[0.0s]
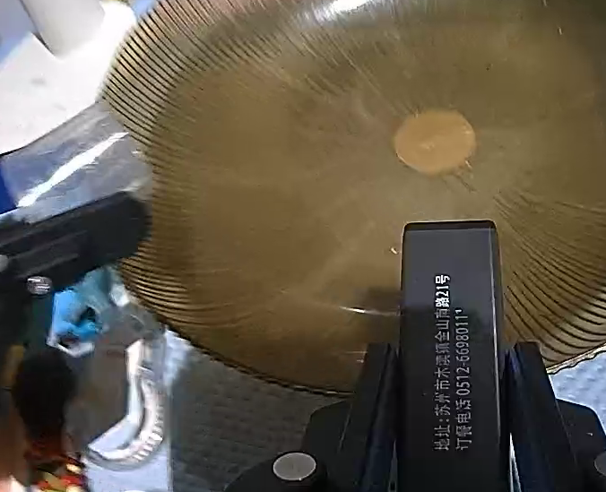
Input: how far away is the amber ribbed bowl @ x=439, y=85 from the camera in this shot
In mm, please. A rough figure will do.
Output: 266 millimetres
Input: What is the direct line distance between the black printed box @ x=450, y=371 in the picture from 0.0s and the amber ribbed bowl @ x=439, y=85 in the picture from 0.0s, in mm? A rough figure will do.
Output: 192 millimetres
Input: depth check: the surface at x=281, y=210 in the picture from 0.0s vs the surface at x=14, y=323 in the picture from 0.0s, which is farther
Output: the surface at x=281, y=210 in the picture from 0.0s
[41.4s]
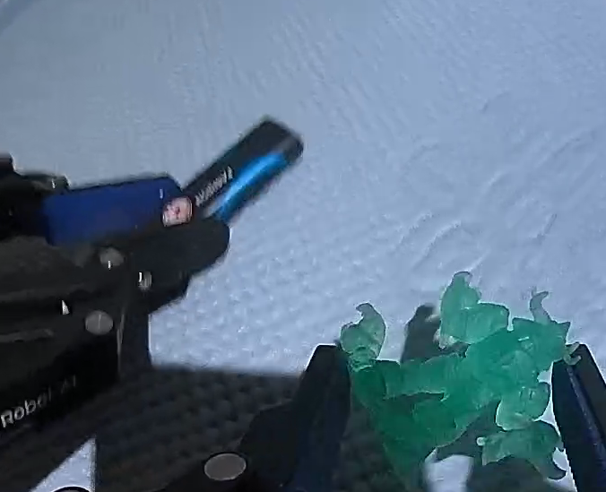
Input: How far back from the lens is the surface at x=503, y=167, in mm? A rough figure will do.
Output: 182 millimetres
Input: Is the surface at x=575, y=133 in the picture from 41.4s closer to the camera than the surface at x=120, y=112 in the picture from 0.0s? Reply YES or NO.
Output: YES
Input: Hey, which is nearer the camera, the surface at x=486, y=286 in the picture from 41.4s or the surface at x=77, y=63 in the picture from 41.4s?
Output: the surface at x=486, y=286 in the picture from 41.4s
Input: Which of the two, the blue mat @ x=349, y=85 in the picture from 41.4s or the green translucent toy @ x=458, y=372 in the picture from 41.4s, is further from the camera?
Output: the blue mat
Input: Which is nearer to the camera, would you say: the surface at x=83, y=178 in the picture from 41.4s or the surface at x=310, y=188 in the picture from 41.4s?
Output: the surface at x=310, y=188 in the picture from 41.4s
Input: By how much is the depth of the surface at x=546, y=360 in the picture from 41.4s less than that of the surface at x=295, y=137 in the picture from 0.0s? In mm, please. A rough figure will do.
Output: 162 millimetres
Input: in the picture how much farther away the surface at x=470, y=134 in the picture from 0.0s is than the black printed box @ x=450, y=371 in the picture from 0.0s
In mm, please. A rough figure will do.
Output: 135 millimetres
